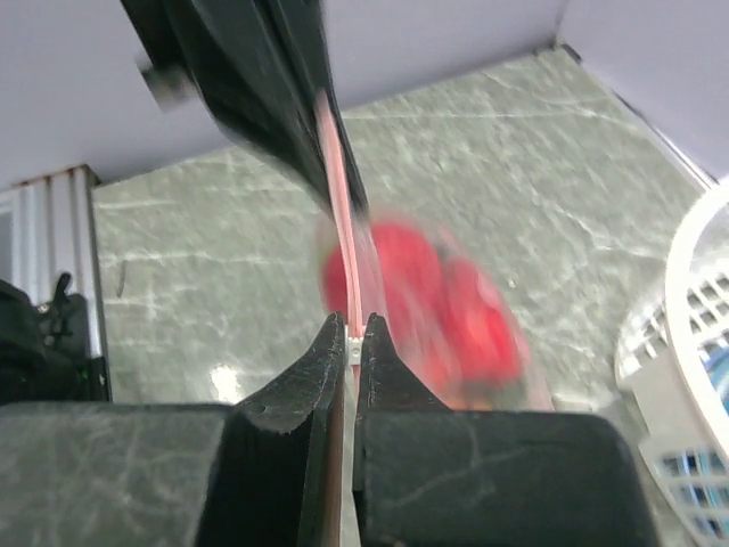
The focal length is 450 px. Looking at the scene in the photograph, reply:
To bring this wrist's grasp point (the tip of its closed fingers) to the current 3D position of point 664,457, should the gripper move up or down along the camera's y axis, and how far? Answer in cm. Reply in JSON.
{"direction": "down", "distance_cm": 13.2}

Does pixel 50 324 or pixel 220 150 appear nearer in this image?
pixel 50 324

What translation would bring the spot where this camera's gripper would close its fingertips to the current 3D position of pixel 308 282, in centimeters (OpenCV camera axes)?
(-6.8, -0.6, 35.2)

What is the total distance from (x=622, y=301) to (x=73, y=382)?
0.568 metres

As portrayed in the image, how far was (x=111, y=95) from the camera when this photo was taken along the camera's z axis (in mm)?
523

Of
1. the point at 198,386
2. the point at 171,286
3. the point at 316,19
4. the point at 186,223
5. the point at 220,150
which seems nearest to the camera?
the point at 316,19

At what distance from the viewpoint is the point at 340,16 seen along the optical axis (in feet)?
1.795

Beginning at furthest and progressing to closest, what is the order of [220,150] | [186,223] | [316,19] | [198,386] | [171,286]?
1. [220,150]
2. [186,223]
3. [171,286]
4. [198,386]
5. [316,19]

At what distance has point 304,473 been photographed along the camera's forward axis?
0.170ft

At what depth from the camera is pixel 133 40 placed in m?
0.482

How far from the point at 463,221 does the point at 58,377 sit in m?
0.445

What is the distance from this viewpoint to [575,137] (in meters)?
0.592

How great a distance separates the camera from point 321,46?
150 mm

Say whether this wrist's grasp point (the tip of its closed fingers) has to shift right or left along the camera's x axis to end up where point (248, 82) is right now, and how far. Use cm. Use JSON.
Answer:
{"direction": "left", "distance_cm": 3.5}

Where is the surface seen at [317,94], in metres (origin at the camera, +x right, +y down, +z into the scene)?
(-0.019, -0.061, 0.153)

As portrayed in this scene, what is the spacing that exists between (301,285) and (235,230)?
0.114 meters

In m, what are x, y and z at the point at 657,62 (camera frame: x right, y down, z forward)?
(0.366, -0.269, 0.569)

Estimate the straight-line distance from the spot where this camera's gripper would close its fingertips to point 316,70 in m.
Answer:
0.088

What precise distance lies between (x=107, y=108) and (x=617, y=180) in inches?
24.92

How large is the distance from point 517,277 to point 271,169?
33.4cm

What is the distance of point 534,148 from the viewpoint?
0.584 metres

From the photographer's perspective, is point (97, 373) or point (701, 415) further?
point (97, 373)

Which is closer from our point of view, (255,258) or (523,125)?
(255,258)

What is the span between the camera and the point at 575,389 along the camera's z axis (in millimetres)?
436

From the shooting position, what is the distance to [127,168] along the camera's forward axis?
614 millimetres

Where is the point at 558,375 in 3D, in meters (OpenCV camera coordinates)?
(0.184, 0.104, 0.443)

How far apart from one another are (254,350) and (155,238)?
0.647 feet
